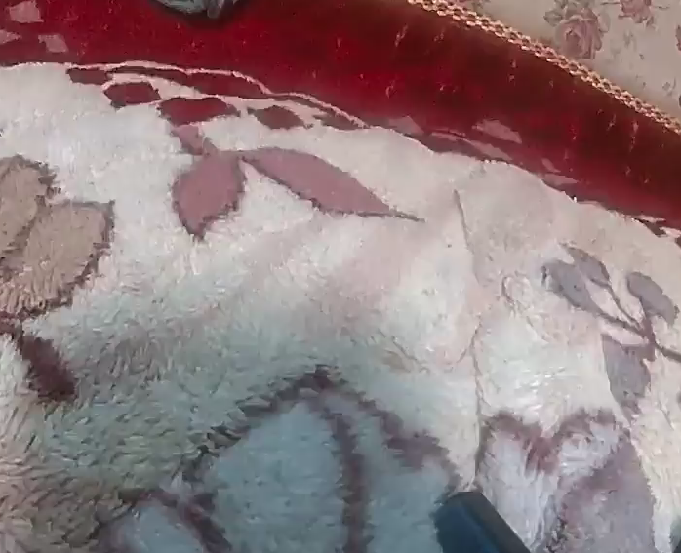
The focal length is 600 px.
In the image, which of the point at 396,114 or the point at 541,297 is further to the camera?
the point at 396,114

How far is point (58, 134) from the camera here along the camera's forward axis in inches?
7.47

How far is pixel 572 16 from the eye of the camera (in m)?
0.30

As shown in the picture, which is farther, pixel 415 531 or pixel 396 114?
pixel 396 114

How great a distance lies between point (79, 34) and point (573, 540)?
0.27 metres

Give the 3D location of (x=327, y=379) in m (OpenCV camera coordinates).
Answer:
(-0.003, 0.022, 0.130)

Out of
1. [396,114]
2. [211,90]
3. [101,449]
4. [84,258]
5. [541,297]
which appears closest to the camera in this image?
[101,449]

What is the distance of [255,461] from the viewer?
0.11 meters

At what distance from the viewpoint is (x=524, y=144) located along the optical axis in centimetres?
29.5

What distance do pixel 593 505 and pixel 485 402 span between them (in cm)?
3.5

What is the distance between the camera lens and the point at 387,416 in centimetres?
12.5

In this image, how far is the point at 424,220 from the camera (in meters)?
0.19

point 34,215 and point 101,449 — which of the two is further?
point 34,215

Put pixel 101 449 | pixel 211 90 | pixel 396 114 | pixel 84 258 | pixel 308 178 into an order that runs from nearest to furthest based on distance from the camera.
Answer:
pixel 101 449 → pixel 84 258 → pixel 308 178 → pixel 211 90 → pixel 396 114

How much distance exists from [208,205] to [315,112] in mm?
93

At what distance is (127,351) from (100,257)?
1.36 inches

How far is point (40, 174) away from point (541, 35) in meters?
0.27

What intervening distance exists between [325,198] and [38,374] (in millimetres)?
106

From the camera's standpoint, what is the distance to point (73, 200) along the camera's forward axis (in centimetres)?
16.1

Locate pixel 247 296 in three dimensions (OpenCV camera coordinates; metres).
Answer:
(-0.023, 0.005, 0.145)

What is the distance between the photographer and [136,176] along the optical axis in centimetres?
17.7

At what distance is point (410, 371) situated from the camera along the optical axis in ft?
0.45

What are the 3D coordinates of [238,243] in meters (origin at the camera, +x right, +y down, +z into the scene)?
(-0.027, -0.009, 0.160)
